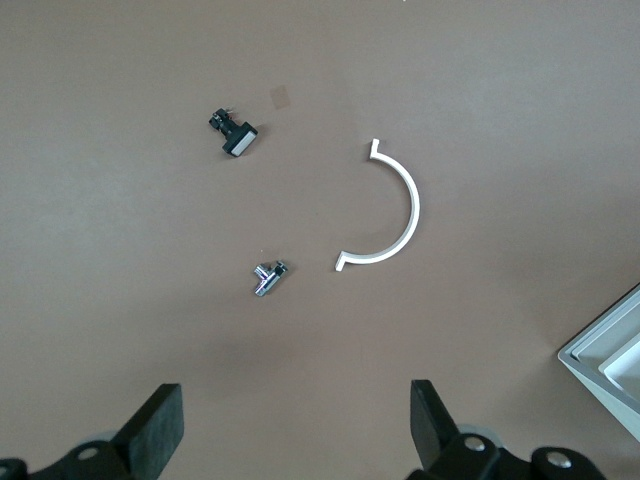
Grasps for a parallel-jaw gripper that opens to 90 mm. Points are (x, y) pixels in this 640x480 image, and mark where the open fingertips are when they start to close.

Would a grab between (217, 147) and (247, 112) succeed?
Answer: Yes

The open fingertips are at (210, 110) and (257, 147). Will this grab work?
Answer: Yes

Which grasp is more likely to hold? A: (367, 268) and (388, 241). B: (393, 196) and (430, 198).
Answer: B

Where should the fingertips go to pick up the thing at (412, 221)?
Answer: [[401, 218], [421, 224]]

